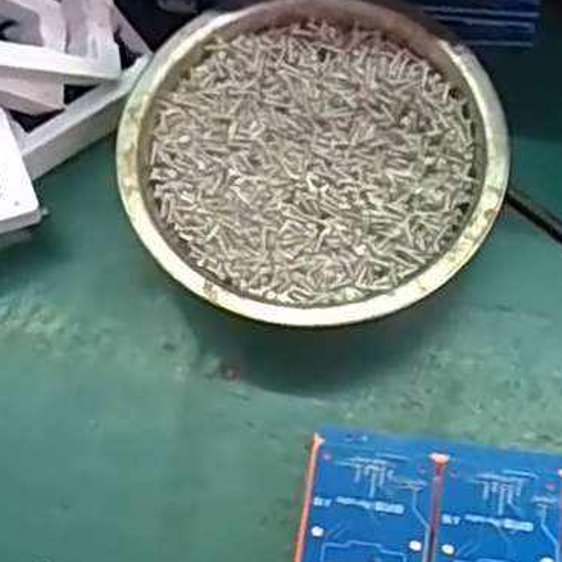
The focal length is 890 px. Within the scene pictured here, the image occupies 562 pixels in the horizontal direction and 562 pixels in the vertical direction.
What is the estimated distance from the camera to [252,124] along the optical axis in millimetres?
323

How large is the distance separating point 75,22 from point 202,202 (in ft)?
0.293

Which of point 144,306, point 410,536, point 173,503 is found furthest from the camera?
point 144,306

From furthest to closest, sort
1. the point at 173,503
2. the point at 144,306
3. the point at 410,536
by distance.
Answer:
the point at 144,306 > the point at 173,503 > the point at 410,536

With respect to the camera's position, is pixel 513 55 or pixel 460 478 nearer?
pixel 460 478

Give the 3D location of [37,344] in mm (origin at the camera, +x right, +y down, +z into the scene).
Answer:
(-88, 23, 327)

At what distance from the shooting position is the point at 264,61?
333 mm

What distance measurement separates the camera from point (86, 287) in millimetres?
337

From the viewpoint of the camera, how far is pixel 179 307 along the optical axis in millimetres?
330

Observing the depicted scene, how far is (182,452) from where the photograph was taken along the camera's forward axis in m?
0.306

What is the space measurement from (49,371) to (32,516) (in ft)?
0.172

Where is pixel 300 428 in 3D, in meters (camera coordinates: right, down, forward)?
(0.007, 0.051, 0.307)

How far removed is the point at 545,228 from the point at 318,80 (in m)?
0.098

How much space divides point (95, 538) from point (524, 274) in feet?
0.584

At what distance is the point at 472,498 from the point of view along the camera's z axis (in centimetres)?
27.4

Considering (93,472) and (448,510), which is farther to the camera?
(93,472)

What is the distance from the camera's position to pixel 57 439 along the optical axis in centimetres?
31.4

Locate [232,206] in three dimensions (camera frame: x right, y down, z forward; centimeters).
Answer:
(-1.6, -2.5, 31.3)

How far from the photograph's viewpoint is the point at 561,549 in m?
0.266

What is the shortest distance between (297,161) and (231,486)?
0.381 ft

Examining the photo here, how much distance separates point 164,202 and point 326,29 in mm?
88

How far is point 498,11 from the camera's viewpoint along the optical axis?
35.0cm

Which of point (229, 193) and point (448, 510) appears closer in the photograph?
point (448, 510)
